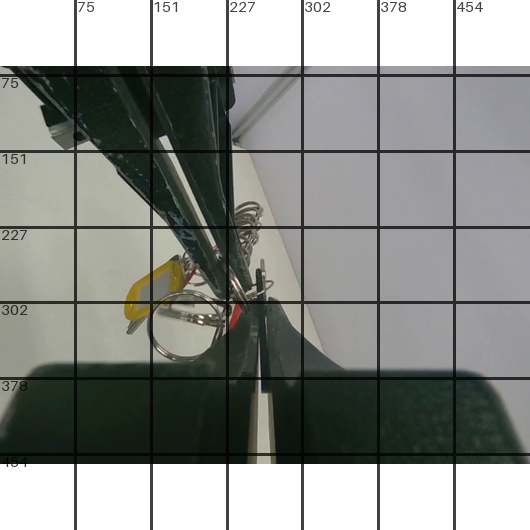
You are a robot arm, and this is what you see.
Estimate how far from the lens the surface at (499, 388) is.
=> I'd say 56.4 centimeters.
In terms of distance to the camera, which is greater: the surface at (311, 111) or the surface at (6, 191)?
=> The more distant is the surface at (311, 111).
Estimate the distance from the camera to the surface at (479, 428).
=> Its depth is about 3.0 centimeters.
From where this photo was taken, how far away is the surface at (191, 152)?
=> It's 10.1 centimeters away.
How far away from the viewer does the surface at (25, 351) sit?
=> Its depth is about 38.5 centimeters.
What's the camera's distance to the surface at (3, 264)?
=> Looks like 40.8 centimeters.
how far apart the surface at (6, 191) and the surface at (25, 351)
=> 23.0 centimeters or so.
